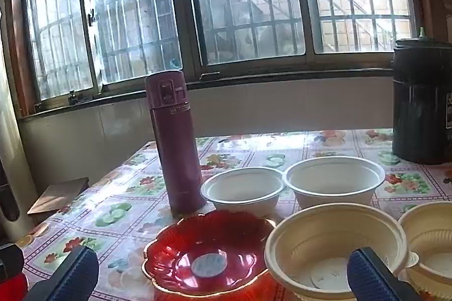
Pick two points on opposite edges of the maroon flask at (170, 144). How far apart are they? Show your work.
Actual span ≈ 6.1 cm
Endpoints: (156, 147), (195, 140)
Apparent span = √((195 − 156)² + (147 − 140)²) = 40 px
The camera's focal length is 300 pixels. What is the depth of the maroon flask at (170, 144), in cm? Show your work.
Distance = focal length × actual span ÷ apparent span = 300 × 6.1 ÷ 40 = 45.8 cm
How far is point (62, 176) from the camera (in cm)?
192.4
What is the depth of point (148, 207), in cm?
52.4
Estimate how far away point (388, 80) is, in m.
1.21
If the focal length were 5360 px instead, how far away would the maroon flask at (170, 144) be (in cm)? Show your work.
Distance = focal length × actual span ÷ apparent span = 5360 × 6.1 ÷ 40 = 817.4 cm
